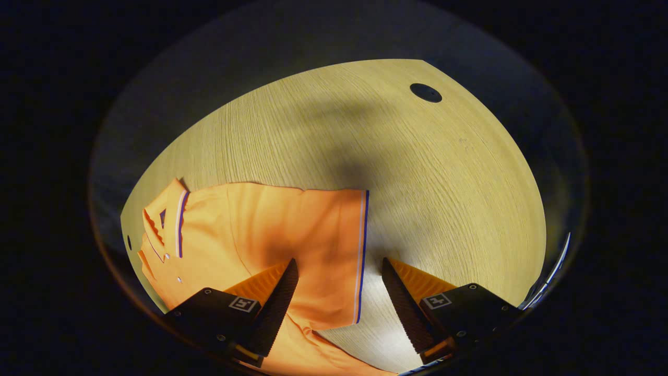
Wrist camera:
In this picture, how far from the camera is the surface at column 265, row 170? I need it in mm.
About 172 mm

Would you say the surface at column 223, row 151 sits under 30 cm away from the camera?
Yep

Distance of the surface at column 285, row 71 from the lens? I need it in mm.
About 200 mm

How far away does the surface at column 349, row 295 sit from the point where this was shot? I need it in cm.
About 13.1 cm

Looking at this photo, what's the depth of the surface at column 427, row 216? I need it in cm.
About 14.6 cm

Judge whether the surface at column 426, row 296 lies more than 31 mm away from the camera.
Yep

